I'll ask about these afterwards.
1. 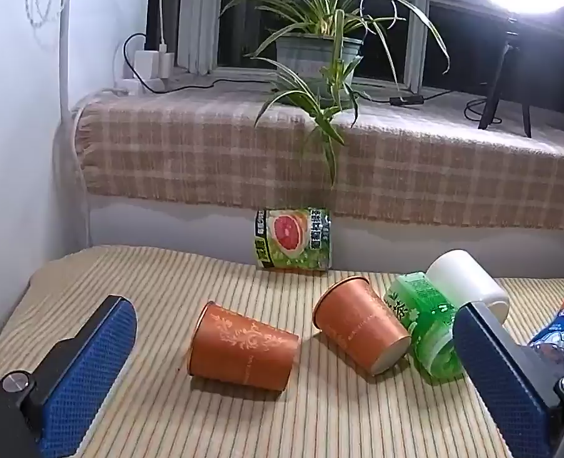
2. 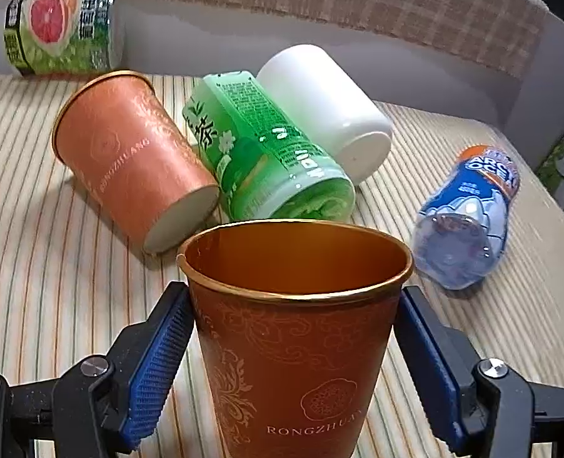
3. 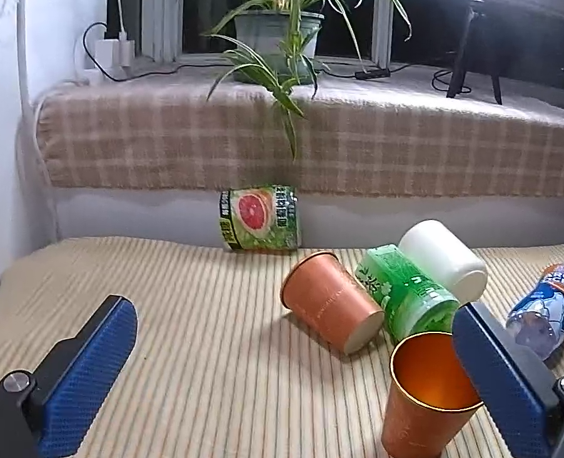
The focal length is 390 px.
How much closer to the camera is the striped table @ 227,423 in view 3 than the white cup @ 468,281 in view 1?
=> 11.5cm
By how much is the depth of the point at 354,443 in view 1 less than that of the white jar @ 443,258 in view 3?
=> 9.8cm
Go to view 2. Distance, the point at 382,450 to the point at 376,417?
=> 1.9cm
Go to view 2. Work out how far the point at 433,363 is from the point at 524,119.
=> 68.3cm
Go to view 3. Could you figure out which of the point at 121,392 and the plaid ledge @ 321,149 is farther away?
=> the plaid ledge @ 321,149
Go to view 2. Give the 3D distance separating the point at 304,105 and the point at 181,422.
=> 20.0cm
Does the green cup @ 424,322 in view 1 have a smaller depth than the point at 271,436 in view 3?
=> no
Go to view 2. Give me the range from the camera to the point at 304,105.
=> 24.3cm
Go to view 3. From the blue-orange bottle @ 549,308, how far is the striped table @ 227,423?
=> 29.9cm
